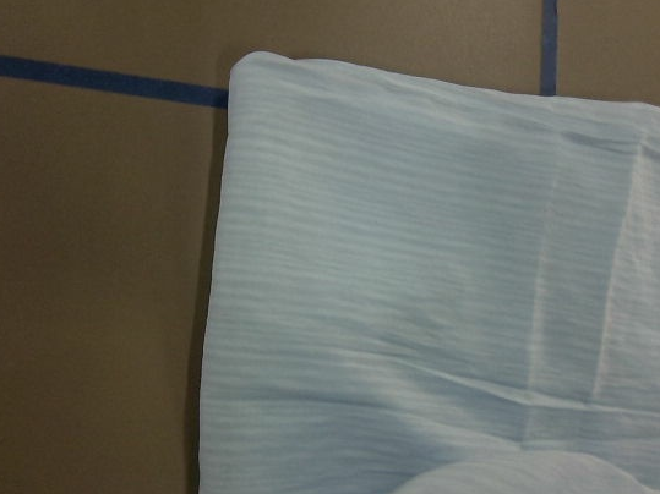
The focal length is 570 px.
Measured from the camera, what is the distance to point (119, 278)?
262mm

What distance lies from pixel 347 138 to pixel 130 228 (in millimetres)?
112

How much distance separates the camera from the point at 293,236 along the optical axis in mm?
271

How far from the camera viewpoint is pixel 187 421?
10.20 inches

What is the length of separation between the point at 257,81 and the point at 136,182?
0.248ft

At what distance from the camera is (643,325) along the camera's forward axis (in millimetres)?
304

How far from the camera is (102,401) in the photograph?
255 millimetres

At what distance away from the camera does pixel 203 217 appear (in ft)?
0.89

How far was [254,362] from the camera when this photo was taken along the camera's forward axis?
258 mm

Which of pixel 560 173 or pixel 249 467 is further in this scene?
pixel 560 173

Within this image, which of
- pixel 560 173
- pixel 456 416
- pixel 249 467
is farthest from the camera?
pixel 560 173

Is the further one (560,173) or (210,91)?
(560,173)

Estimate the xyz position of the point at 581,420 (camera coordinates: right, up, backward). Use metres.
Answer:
(0.130, -0.090, -0.291)

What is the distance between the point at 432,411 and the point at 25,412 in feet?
0.61

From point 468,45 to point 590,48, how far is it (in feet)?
0.24

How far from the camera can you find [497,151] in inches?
11.76

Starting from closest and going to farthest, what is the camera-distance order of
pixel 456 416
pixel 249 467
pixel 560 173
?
pixel 249 467 < pixel 456 416 < pixel 560 173

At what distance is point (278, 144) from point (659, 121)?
21.4cm

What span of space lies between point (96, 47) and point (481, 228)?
20.8cm

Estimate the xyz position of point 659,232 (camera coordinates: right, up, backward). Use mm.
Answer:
(183, 8, -314)

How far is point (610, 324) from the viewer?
29.9 cm

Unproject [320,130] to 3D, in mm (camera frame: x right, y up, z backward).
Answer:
(-5, 58, -282)

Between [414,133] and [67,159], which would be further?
[414,133]
